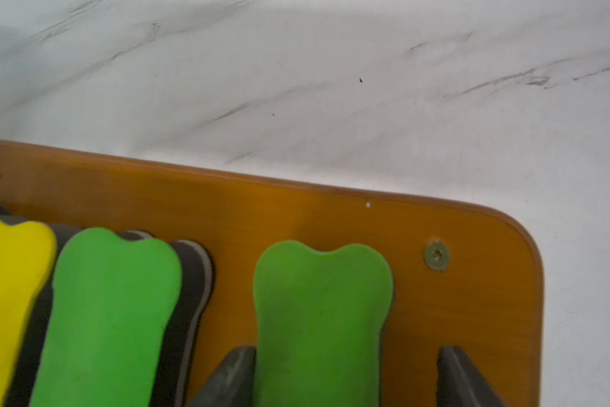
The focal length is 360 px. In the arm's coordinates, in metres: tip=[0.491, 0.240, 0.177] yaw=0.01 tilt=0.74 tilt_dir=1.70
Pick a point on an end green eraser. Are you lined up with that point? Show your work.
End green eraser: at (321, 319)
Spot straight below the gripper: (348, 366)
Offset right in the picture: about -0.006 m
Offset up in the picture: about 0.011 m
Picture right, in the arm's axes = (cos(yaw), sin(yaw)) = (cos(0.01), sin(0.01)) = (1.000, 0.010)
Picture up, in the arm's axes = (-sin(yaw), cos(yaw)) = (-0.010, 1.000)
Move = offset right * picture right + offset up * picture up = -0.006 * (1.000, 0.010) + 0.011 * (-0.010, 1.000) = (-0.006, 0.011) m
Goal = tip + move = (0.491, 0.240) + (-0.006, 0.011) = (0.485, 0.251) m
Distance to move = sqrt((-0.006)^2 + 0.011^2) = 0.013 m
Lined up (within 0.02 m)? 0.013 < 0.02, so yes
